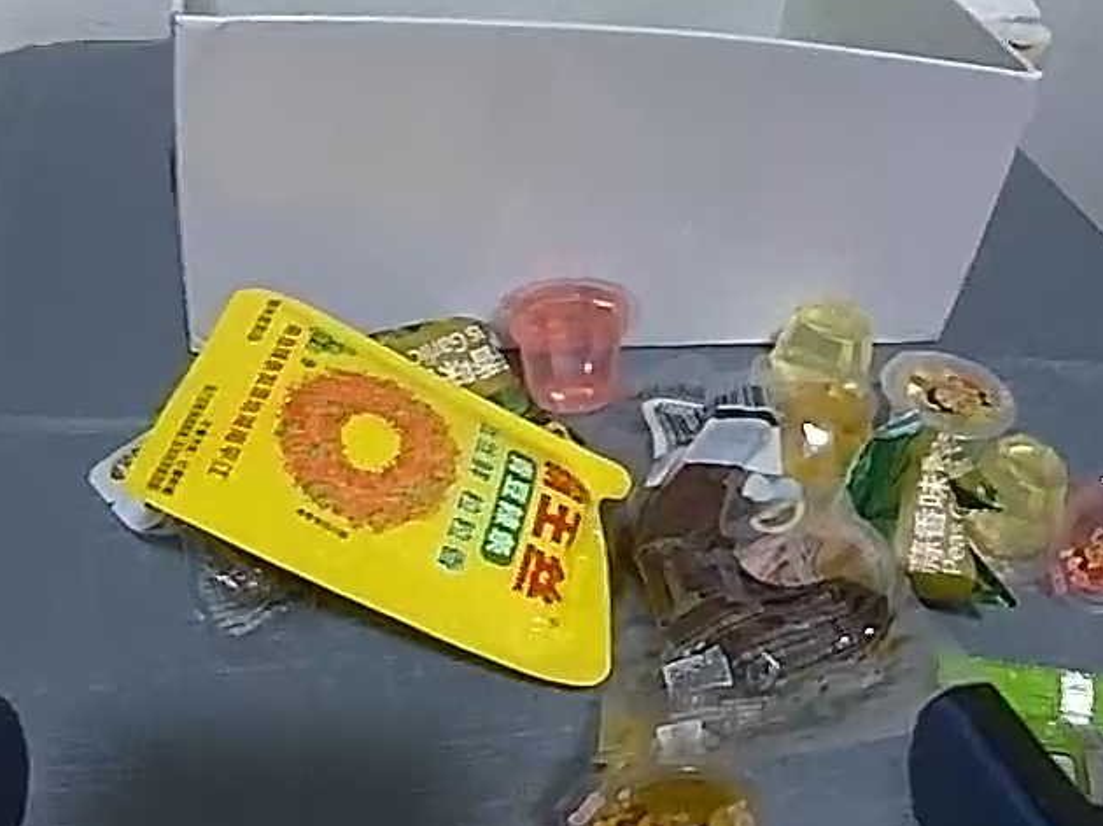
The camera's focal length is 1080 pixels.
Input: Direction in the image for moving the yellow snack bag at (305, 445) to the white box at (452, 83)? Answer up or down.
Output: Up.
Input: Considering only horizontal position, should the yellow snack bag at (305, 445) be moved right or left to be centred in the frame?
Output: Right.
